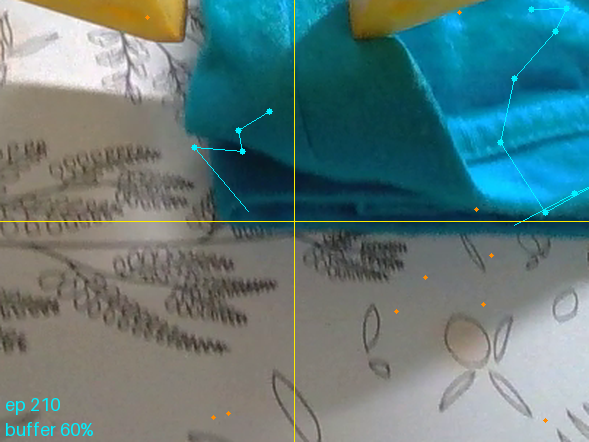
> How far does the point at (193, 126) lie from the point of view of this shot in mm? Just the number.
98
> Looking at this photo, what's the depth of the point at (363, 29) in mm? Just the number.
87
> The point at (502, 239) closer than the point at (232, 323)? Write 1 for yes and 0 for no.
0
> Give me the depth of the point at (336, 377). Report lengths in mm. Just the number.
90
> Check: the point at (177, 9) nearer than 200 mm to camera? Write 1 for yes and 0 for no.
1
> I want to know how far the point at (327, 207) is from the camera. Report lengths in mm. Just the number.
103
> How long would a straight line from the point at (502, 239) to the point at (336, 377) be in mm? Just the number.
48
